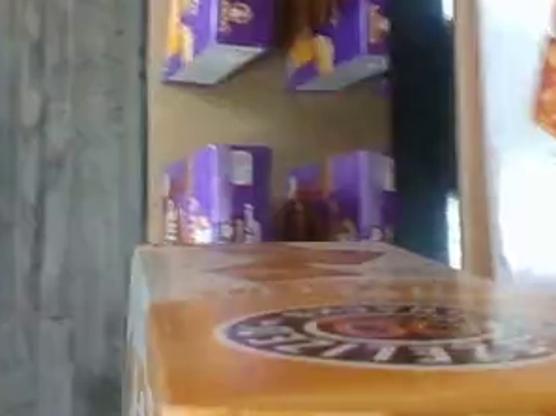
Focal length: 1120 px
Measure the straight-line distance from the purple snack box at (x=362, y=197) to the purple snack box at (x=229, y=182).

4.2 inches

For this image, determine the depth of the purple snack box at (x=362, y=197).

34.1 inches

